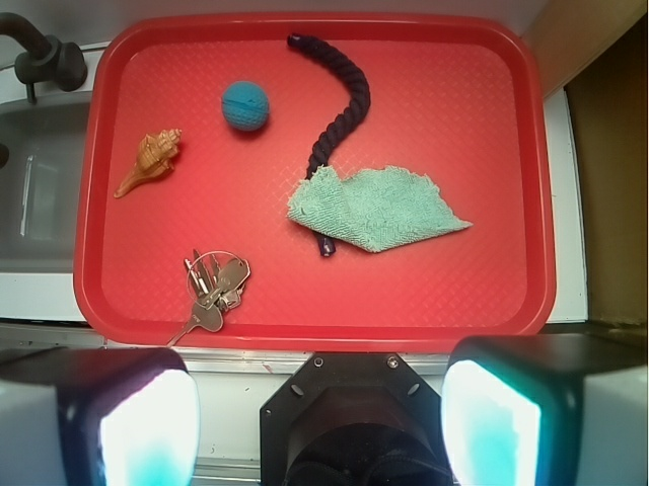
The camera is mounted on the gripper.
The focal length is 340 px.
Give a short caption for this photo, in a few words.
Assorted small objects on a red tray

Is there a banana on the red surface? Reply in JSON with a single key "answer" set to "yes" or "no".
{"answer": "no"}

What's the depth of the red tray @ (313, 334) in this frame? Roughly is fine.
28 cm

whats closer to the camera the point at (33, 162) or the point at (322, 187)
The point at (322, 187)

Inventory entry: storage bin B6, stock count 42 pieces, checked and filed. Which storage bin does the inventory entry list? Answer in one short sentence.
The entry lists storage bin B6.

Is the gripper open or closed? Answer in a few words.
The gripper is open.

